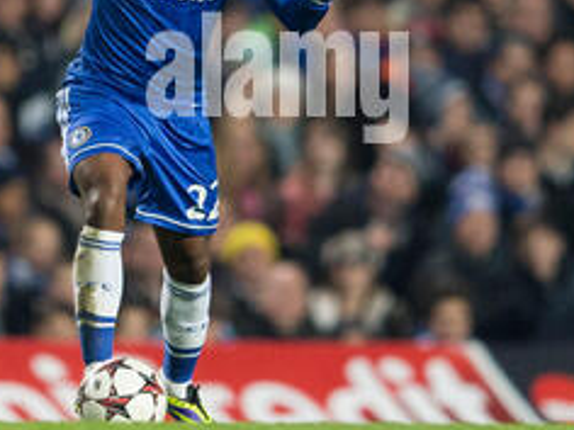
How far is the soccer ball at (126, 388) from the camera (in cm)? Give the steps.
Edge pixels: (74, 401), (167, 400)
Actual size ≈ 31.5 cm
Size in the image = √((167 − 74)² + (401 − 400)²) = 93 px
Focal length ≈ 2260 px
Distance = focal length × actual size ÷ size in the image = 2260 × 31.5 ÷ 93 = 765.5 cm
